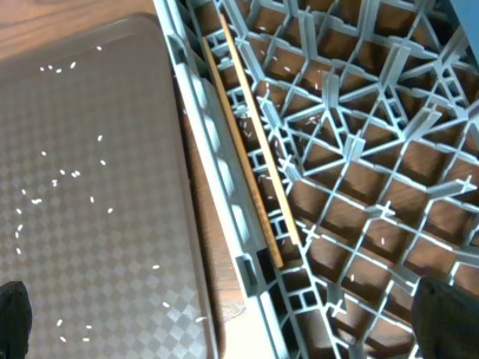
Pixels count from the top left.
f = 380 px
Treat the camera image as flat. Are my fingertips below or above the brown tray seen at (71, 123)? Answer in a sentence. The fingertips appear below the brown tray seen at (71, 123) in the camera image.
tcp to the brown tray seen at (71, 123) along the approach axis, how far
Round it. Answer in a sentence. The approach depth from the fingertips to the brown tray seen at (71, 123) is about 14 in.
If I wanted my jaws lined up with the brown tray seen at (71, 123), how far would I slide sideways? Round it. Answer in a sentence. The lateral move that lines the hand up with the brown tray seen at (71, 123) is 7 in left.
